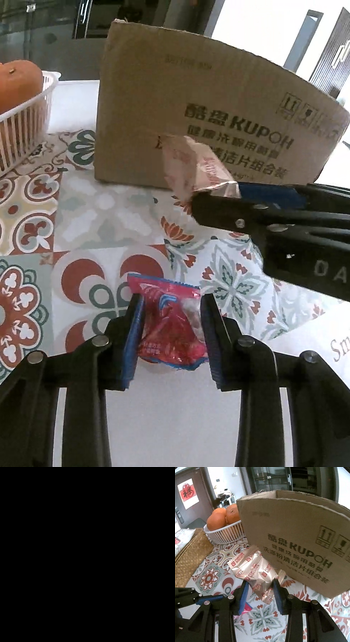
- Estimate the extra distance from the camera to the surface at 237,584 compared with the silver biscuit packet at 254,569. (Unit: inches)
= 2.8
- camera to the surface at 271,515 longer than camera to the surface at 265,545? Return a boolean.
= False
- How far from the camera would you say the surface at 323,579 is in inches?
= 3.9
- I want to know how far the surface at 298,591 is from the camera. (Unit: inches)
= 5.8
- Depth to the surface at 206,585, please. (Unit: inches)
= 7.2
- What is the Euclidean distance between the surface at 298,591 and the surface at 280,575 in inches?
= 2.5
